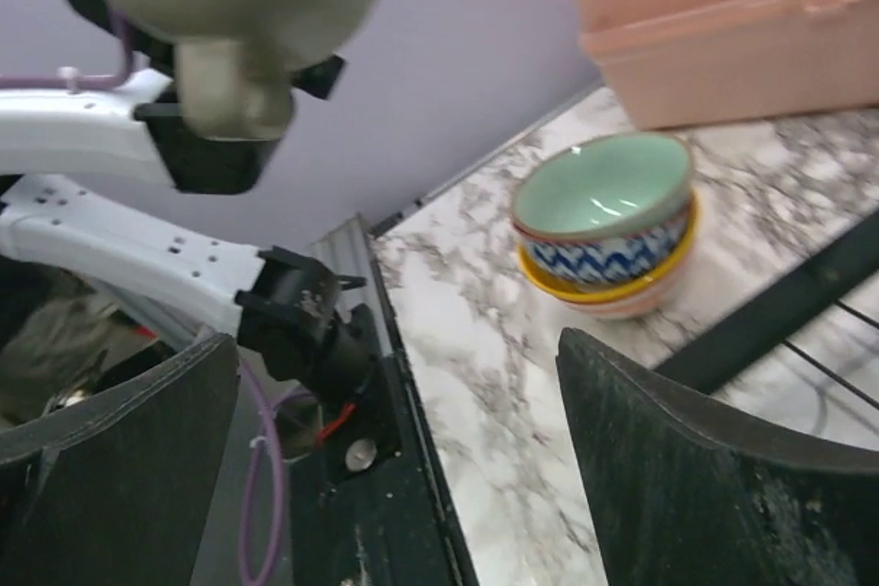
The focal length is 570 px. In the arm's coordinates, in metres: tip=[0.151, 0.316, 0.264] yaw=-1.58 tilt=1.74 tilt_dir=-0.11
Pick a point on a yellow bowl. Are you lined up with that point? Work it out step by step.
Yellow bowl: pixel (554, 286)
Going straight down, the gripper lands: below the image
Error right in the image ≈ 0.014 m
Error up in the image ≈ 0.185 m
Image right, in the arm's axes = (cos(yaw), sin(yaw)) = (cos(-1.58), sin(-1.58)) = (-0.009, -1.000)
Image up, in the arm's axes = (-sin(yaw), cos(yaw)) = (1.000, -0.009)
Move = error right · image right + error up · image up = 0.014 · (-0.009, -1.000) + 0.185 · (1.000, -0.009) = (0.185, -0.016) m
New position = tip + move = (0.151, 0.316) + (0.185, -0.016) = (0.336, 0.300) m
Distance to move = √(0.185² + (-0.016)²) = 0.186 m
Lined up (within 0.02 m)? 0.186 ≥ 0.02, so no
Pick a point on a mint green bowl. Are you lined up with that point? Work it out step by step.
Mint green bowl: pixel (612, 186)
Going straight down, the gripper lands: below the image
Error right in the image ≈ 0.076 m
Error up in the image ≈ 0.246 m
Image right, in the arm's axes = (cos(yaw), sin(yaw)) = (cos(-1.58), sin(-1.58)) = (-0.009, -1.000)
Image up, in the arm's axes = (-sin(yaw), cos(yaw)) = (1.000, -0.009)
Move = error right · image right + error up · image up = 0.076 · (-0.009, -1.000) + 0.246 · (1.000, -0.009) = (0.245, -0.078) m
New position = tip + move = (0.151, 0.316) + (0.245, -0.078) = (0.396, 0.238) m
Distance to move = √(0.245² + (-0.078)²) = 0.257 m
Lined up (within 0.02 m)? 0.257 ≥ 0.02, so no
